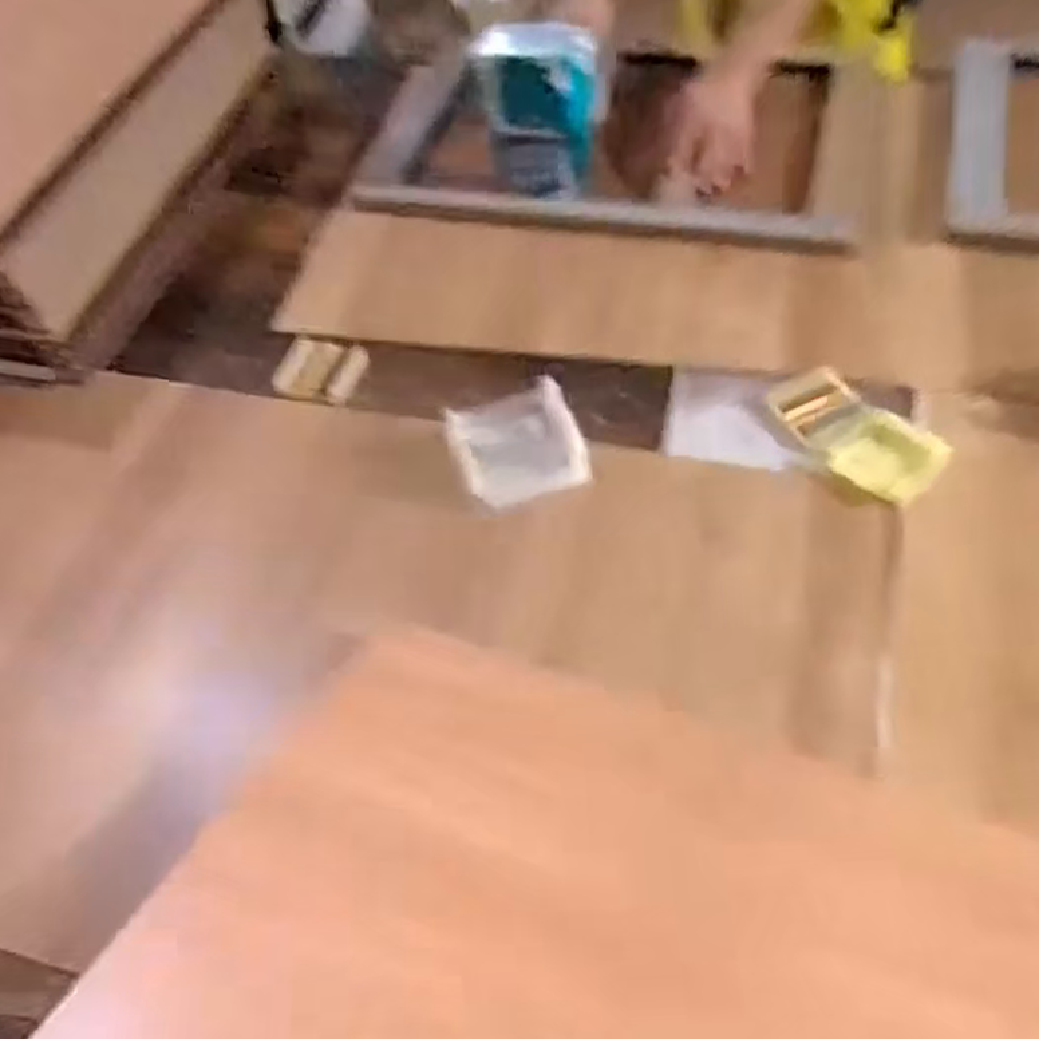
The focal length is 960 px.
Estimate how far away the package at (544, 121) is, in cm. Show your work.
Endpoints: (535, 20), (535, 198)
True span ≈ 18.8 cm
Span in the image = 198 - 20 = 178 px
Distance = focal length * true span / span in the image = 960 * 18.8 / 178 = 101.4 cm
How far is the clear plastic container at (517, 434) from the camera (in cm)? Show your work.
Endpoints: (455, 465), (577, 422)
True span ≈ 11.4 cm
Span in the image = sqrt((577 - 455)^2 + (465 - 422)^2) = 129 px
Distance = focal length * true span / span in the image = 960 * 11.4 / 129 = 84.8 cm
